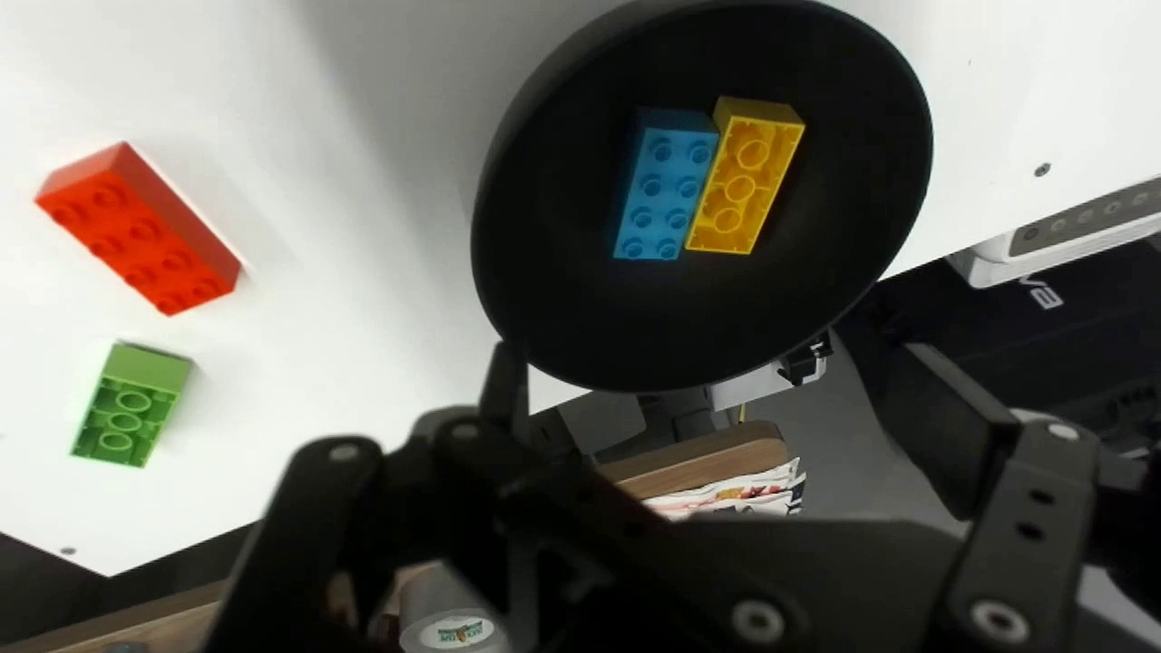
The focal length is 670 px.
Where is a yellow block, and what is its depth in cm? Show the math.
Location: (744, 177)
Edges: (730, 253), (763, 102)
Size in the image = √((763 - 730)² + (253 - 102)²) = 155 px
Physical size ≈ 6.5 cm
Distance from the camera = focal length × physical size / size in the image = 670 × 6.5 / 155 = 28.1 cm
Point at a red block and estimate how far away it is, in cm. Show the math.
Location: (146, 237)
Edges: (108, 266), (178, 196)
Size in the image = √((178 - 108)² + (266 - 196)²) = 99 px
Physical size ≈ 3.7 cm
Distance from the camera = focal length × physical size / size in the image = 670 × 3.7 / 99 = 25.0 cm
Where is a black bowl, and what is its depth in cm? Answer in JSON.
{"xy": [580, 299], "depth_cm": 30.0}
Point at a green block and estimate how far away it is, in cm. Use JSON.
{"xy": [131, 409], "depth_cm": 30.6}
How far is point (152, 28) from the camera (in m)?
0.222
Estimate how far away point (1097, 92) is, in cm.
30.8
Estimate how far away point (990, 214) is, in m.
0.350
